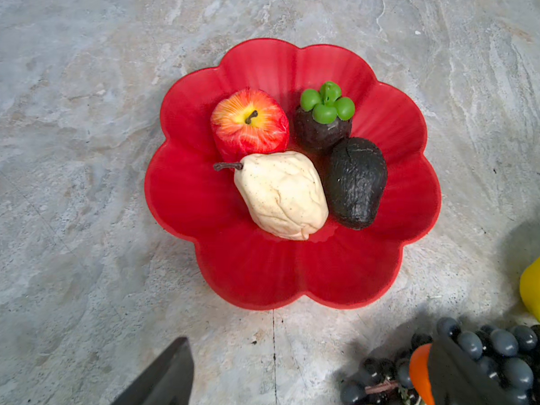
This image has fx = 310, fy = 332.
Operator: From the camera, which is not to the right of the other, the apple at pixel column 249, row 119 or the dark bumpy avocado-like fruit at pixel column 357, row 164?
Robot: The apple.
Operator: Suppose a pointer is wrongly resting on the dark bumpy avocado-like fruit at pixel column 357, row 164 instead of the apple at pixel column 249, row 119. To fix it, should it slide left or right in the picture?
Robot: Left.
